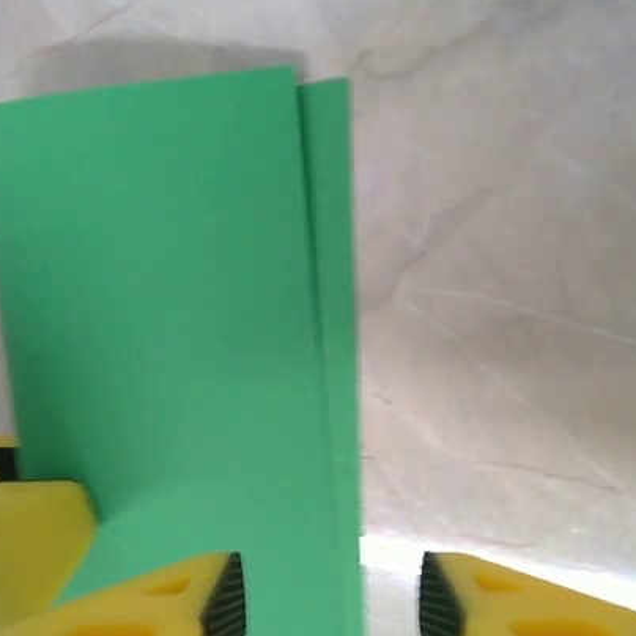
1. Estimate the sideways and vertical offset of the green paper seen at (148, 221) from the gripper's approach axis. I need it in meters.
It's 0.041 m to the left and 0.037 m up.
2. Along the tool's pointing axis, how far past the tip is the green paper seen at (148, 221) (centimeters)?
Roughly 6.9 cm.
